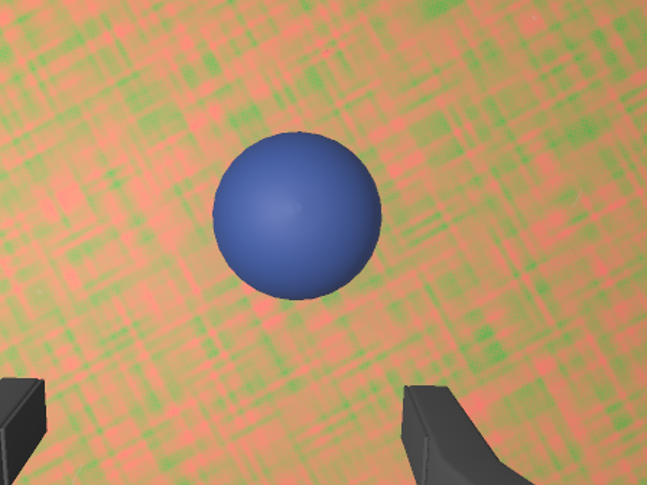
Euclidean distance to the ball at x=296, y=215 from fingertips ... 128 mm.
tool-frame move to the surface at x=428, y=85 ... 77 mm right, 60 mm up, 207 mm forward.
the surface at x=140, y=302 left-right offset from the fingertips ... 51 mm left.
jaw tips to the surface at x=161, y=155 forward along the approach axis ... 201 mm.
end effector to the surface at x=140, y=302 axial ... 183 mm.
